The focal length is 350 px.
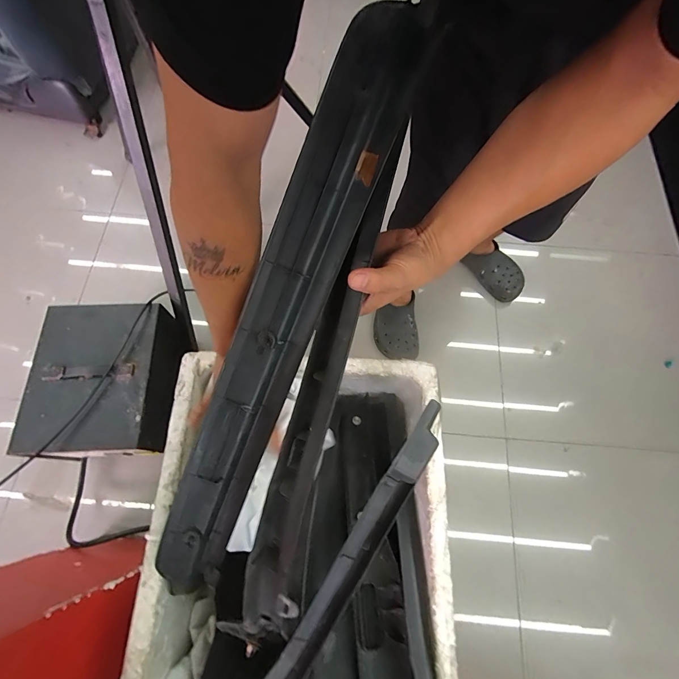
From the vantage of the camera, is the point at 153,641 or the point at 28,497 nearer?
the point at 153,641

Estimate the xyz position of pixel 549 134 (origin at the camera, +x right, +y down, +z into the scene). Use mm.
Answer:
(182, -179, 309)

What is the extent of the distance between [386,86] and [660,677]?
1.278 meters

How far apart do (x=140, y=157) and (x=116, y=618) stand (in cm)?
74.6

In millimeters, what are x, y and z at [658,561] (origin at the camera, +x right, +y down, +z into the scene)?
(847, 591, 925)

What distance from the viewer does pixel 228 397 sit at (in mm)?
392

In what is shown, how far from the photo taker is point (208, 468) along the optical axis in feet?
1.338

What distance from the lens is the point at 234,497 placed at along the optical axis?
1.387 ft

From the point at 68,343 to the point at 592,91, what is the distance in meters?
0.909

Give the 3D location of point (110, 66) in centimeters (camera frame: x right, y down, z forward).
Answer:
(-34.6, -41.2, 53.7)

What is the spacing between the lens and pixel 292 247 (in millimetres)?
362

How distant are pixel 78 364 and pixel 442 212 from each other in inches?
29.65

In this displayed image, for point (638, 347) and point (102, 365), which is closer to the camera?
point (102, 365)

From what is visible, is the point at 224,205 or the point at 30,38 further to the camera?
the point at 30,38

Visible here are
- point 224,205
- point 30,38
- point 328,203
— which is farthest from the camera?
point 30,38

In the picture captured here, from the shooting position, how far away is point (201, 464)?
1.328 feet

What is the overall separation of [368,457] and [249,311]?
0.352 meters

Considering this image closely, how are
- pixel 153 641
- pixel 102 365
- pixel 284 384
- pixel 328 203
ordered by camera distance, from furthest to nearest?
pixel 102 365 → pixel 153 641 → pixel 284 384 → pixel 328 203

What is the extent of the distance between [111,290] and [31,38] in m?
0.693

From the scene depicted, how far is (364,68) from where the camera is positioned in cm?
32.6

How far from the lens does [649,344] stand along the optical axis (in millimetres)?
1091

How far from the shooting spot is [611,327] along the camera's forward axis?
3.907 ft

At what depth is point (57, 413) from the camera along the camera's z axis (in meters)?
0.674
